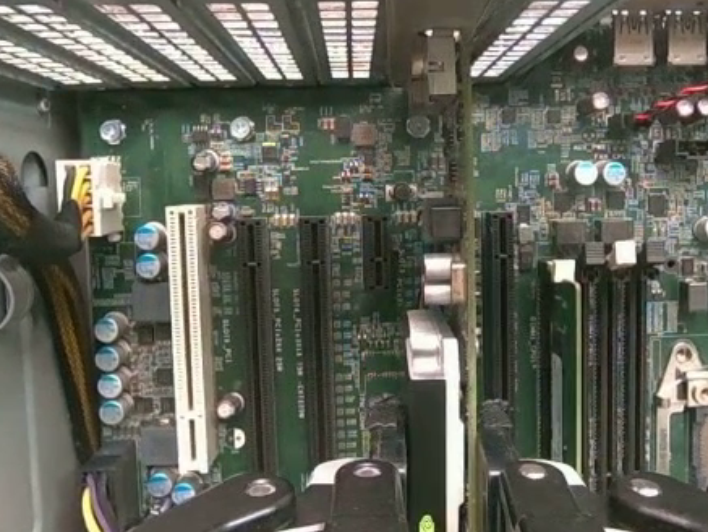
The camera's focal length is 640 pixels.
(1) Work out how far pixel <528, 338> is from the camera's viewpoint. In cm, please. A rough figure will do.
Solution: 22 cm
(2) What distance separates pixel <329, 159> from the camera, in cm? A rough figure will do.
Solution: 21 cm
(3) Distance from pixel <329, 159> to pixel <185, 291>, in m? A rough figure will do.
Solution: 0.06 m
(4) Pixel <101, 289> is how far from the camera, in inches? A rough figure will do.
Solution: 9 in
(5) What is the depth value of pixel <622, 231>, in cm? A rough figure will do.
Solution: 21 cm
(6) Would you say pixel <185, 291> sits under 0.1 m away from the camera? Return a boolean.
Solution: False
